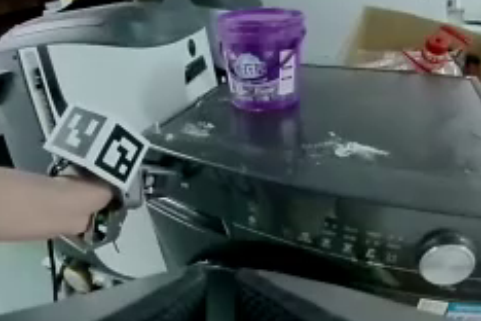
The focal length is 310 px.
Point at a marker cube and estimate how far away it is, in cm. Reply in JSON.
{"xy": [95, 149], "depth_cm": 30.5}
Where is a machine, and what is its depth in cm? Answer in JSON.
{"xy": [360, 161], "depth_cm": 40.7}
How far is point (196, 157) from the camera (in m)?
0.465
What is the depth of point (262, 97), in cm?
58.4
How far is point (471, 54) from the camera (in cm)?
104.3
